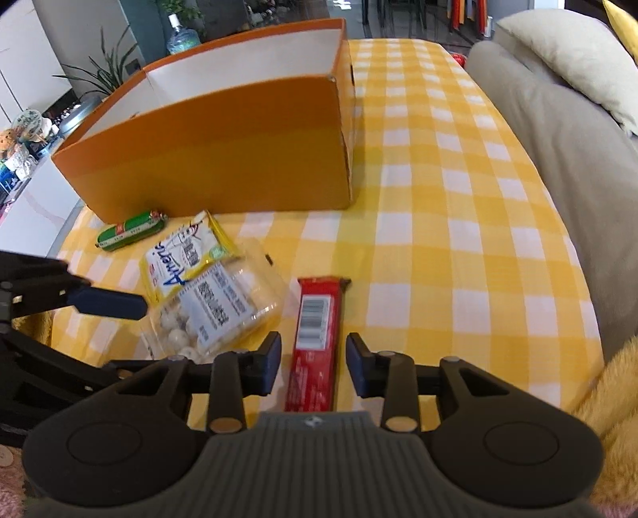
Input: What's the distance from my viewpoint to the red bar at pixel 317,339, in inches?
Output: 6.4 in
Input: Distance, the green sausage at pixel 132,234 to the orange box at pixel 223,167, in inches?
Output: 4.8 in
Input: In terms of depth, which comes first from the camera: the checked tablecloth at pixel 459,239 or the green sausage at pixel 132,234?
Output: the checked tablecloth
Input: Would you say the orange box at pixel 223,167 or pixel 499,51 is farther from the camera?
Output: pixel 499,51
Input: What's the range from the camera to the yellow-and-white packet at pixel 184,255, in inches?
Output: 8.6 in
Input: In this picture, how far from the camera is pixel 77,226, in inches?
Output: 11.6 in
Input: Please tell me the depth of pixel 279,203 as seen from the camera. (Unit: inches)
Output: 9.2 in
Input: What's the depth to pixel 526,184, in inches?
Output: 8.6 in
